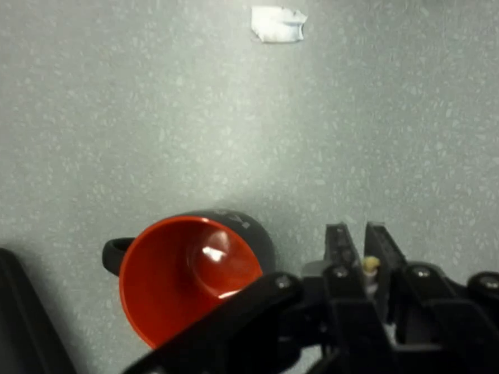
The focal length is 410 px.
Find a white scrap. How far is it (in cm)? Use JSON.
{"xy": [276, 21], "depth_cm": 29.7}
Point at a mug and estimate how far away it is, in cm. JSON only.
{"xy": [202, 253], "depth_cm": 31.6}
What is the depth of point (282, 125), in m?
0.305
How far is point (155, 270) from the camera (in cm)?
28.3
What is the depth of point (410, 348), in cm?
9.7
